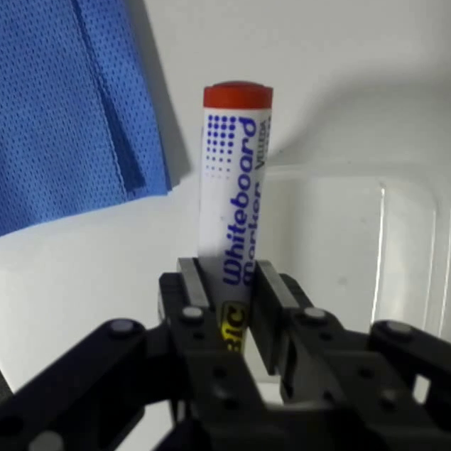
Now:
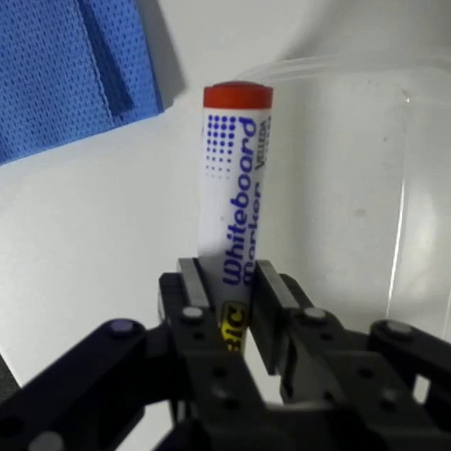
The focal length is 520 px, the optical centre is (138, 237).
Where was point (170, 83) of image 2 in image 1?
[178, 166]
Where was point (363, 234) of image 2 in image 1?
[345, 299]
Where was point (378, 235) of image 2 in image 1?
[358, 301]
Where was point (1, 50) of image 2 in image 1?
[30, 133]
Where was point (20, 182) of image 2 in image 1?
[39, 244]
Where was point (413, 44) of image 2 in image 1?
[388, 142]
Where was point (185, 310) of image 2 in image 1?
on the gripper
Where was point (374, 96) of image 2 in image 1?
[355, 184]
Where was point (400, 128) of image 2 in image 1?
[377, 211]
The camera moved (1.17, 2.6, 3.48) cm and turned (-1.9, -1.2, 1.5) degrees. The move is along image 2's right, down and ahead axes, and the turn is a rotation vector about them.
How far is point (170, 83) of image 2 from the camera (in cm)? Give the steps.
Match in image 1: (178, 166)
Lens distortion: small
With the camera's turn undone = (178, 166) rotated by (1.9, 1.2, -1.5) degrees = (187, 147)
Parallax in y = 147 - 83 = 64 px
Pixels from centre = 147 - 237 = -90 px
Depth = (focal length * move down - pixels from centre * move ahead) / parallax = (520 * 2.6 - (-90) * 3.48) / 64 = (1352 - (-313.2)) / 64 = 1665.2 / 64 = 26.0 cm
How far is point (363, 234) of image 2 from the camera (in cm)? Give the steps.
Match in image 1: (345, 299)
Lens distortion: small
With the camera's turn undone = (345, 299) rotated by (1.9, 1.2, -1.5) degrees = (358, 276)
Parallax in y = 276 - 234 = 42 px
Pixels from centre = 276 - 237 = 39 px
Depth = (focal length * move down - pixels from centre * move ahead) / parallax = (520 * 2.6 - 39 * 3.48) / 42 = (1352 - 135.72) / 42 = 1216.28 / 42 = 29.0 cm
